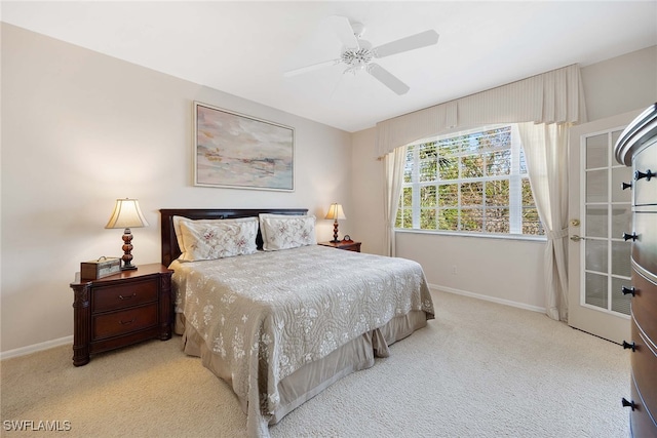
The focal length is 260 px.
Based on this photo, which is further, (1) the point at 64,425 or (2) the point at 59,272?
(2) the point at 59,272

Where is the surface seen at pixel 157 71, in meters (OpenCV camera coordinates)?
(-1.79, -1.55, 2.77)

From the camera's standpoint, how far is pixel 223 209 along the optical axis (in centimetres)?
322

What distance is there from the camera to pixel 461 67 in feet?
8.86

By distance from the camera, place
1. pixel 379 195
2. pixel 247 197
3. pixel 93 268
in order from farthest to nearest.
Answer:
pixel 379 195 > pixel 247 197 > pixel 93 268

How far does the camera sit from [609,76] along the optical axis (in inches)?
101

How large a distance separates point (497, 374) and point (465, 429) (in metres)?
0.65

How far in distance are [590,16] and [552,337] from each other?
2658 mm

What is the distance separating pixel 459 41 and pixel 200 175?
9.59 feet

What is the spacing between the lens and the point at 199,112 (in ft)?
9.96

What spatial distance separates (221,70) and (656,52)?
13.3 feet

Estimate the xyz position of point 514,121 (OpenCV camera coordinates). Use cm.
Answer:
(213, -111, 302)

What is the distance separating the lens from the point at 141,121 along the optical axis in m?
2.70

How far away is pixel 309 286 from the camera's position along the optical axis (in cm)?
178

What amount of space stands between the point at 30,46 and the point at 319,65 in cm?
238

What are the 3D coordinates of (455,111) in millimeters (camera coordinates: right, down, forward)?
(1672, -1422, 3484)

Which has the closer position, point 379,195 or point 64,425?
point 64,425

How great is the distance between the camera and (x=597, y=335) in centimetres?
239

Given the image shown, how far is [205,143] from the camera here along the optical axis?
3094 millimetres

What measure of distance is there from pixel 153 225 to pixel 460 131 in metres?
3.96

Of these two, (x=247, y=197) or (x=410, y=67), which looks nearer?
(x=410, y=67)

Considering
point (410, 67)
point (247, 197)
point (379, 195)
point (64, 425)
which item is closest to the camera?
point (64, 425)

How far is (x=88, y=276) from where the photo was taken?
2.07 meters
